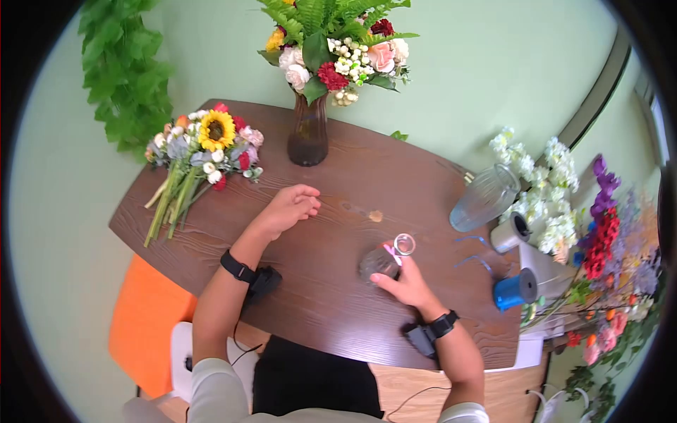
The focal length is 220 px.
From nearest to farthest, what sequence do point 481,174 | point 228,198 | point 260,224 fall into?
point 260,224 < point 481,174 < point 228,198

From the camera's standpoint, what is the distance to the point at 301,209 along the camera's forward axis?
35.3 cm

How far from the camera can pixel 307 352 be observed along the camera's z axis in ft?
1.17

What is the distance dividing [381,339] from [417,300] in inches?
4.01

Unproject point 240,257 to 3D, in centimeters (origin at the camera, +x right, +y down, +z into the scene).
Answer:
(-16.1, 6.8, 30.8)

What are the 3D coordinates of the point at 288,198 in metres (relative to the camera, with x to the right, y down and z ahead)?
(-0.092, -0.026, 0.357)

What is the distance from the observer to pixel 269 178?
0.48 metres

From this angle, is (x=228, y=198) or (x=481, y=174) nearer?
(x=481, y=174)

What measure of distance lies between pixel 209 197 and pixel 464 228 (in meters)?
0.61

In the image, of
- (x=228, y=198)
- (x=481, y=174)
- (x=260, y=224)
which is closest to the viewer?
(x=260, y=224)

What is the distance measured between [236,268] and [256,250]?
4.6 cm

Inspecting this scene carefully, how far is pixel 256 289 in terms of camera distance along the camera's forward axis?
323 millimetres

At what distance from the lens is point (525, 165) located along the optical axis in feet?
1.40

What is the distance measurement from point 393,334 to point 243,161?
1.541ft

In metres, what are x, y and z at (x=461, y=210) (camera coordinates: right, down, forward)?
(0.284, -0.008, 0.467)

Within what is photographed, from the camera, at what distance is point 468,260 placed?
0.45 m

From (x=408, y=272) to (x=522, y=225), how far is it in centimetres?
37.2

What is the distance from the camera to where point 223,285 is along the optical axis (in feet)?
0.90

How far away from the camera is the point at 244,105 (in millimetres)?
684

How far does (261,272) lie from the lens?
32.6cm

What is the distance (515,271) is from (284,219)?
0.62 metres
